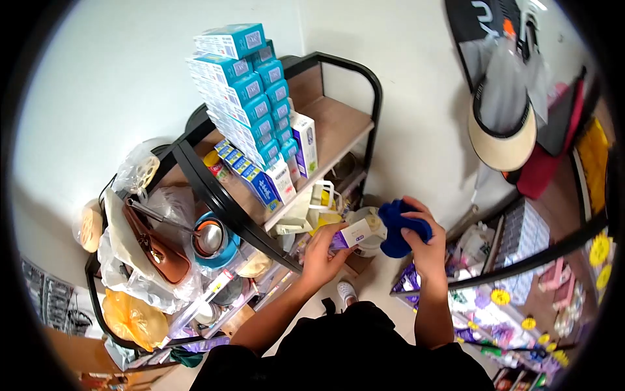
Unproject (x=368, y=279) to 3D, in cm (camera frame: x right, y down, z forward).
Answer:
(41.0, 69.6, 145.3)

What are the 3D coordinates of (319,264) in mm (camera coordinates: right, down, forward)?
(3, 137, 361)

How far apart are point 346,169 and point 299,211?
514 millimetres

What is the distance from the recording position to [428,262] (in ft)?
0.966

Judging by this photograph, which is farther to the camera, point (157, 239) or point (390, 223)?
point (157, 239)

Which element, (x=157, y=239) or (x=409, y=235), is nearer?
(x=409, y=235)

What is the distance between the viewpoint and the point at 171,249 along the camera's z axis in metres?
0.447

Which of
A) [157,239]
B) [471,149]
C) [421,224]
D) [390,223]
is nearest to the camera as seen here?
[421,224]

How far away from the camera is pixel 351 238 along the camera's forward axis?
1.104 ft

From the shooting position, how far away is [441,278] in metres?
0.288

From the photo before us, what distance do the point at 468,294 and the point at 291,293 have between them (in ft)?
2.408

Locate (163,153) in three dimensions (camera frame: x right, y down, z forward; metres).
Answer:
(-0.500, -0.127, 0.497)

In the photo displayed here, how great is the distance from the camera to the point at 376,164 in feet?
3.536

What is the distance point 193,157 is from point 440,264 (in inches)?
25.05

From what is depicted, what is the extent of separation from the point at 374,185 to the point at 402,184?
208 millimetres

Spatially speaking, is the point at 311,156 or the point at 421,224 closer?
the point at 421,224

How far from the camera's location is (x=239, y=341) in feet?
1.020

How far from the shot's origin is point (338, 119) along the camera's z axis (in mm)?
820

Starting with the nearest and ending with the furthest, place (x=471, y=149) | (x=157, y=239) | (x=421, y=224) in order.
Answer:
(x=421, y=224), (x=157, y=239), (x=471, y=149)

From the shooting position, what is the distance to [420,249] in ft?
0.973

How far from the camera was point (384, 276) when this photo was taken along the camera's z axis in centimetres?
142.0

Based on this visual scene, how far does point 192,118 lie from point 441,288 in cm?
87.8

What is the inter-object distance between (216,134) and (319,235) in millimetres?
484
